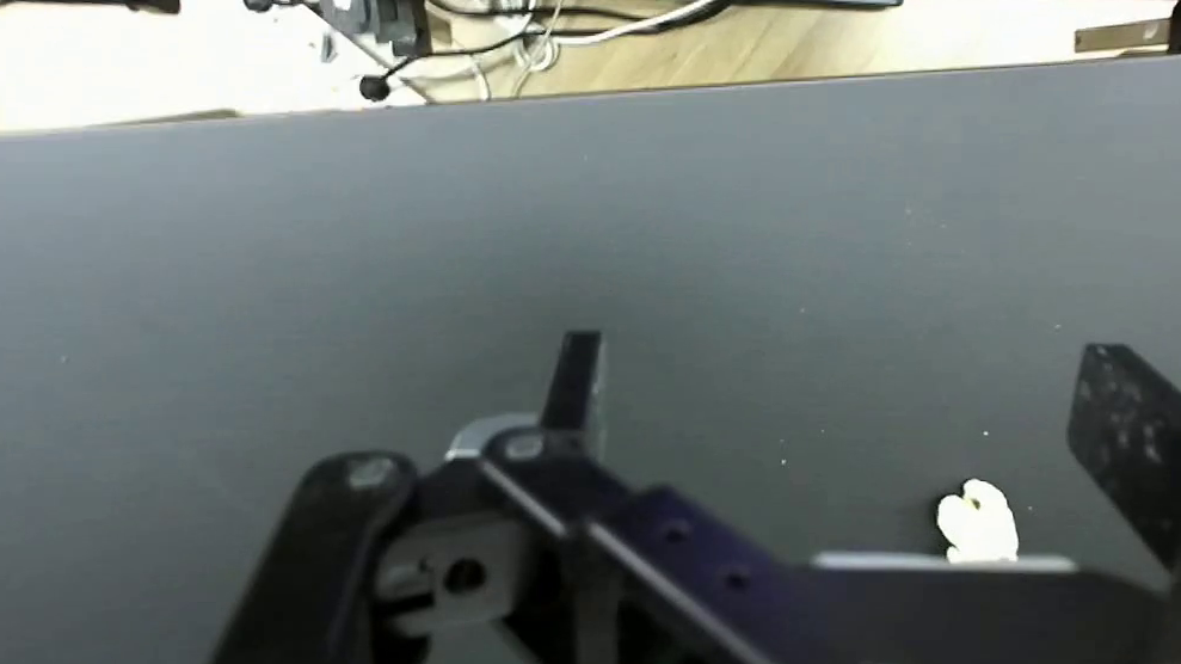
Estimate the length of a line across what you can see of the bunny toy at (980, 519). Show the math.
Actual size ≈ 4.8 cm
Opposite edges: (937, 523), (1014, 517)
Size in pixels = √((1014 - 937)² + (523 - 517)²) = 77 px
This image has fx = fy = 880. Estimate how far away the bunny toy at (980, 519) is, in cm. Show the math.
Distance from the camera = focal length · actual size / size in pixels = 880 · 4.8 / 77 = 54.9 cm
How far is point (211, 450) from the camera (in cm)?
47.0
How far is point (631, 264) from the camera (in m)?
0.473
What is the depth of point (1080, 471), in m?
0.529
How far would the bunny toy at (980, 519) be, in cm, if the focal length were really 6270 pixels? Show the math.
Distance from the camera = focal length · actual size / size in pixels = 6270 · 4.8 / 77 = 390.9 cm
